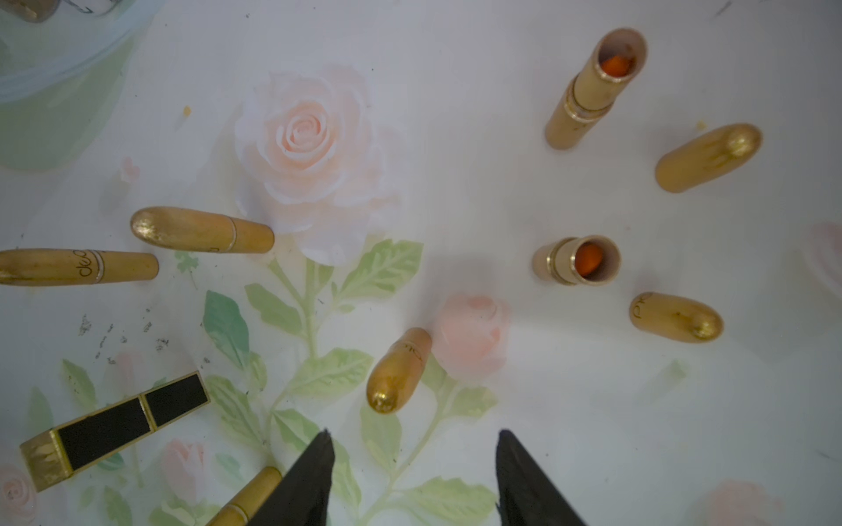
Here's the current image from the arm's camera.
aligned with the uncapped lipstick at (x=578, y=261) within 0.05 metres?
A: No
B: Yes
A
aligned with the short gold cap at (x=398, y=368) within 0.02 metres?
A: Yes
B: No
A
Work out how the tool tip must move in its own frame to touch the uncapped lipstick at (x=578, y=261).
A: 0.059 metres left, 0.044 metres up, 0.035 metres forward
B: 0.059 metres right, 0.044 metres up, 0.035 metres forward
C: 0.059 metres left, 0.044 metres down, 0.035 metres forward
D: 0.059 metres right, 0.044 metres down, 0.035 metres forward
B
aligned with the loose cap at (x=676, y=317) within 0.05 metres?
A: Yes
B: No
B
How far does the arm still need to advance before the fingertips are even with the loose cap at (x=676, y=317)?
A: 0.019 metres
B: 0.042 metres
B
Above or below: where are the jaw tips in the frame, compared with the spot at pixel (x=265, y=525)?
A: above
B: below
A
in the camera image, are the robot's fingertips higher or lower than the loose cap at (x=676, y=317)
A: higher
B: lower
B
